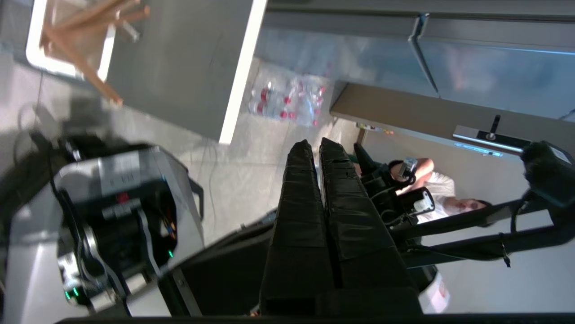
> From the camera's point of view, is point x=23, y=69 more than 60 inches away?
No.
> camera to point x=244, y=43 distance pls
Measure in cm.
About 28.3 centimeters.
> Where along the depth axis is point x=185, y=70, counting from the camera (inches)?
About 13.3 inches.
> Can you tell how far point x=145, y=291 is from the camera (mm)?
About 445 millimeters.
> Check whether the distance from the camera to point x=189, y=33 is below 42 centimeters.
Yes.
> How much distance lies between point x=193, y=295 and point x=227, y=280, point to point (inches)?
About 3.5 inches.
